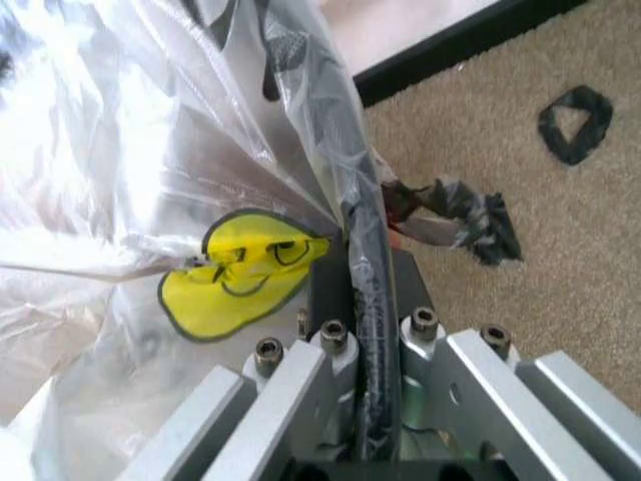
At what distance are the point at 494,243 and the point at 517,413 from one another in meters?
0.348

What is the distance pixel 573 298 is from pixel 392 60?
0.964ft

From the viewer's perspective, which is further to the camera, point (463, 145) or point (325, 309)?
point (463, 145)

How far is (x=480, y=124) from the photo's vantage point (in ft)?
1.337

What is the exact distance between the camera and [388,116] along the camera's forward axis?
0.468 meters

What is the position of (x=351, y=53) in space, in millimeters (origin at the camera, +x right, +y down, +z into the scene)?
(42, -180, 411)

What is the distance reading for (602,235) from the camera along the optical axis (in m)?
0.328

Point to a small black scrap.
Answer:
(575, 121)

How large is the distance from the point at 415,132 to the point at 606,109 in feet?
0.666

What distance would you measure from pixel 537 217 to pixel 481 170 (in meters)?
0.074

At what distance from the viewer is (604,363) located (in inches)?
12.03

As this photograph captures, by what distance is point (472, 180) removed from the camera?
15.68 inches

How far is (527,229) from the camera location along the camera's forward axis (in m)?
0.361

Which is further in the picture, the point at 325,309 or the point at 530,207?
the point at 530,207

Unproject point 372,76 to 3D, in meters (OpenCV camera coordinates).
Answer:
(0.075, -0.171, 0.445)

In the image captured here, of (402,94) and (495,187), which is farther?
(402,94)

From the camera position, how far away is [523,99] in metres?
0.389

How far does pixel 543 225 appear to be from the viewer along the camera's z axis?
1.161 ft
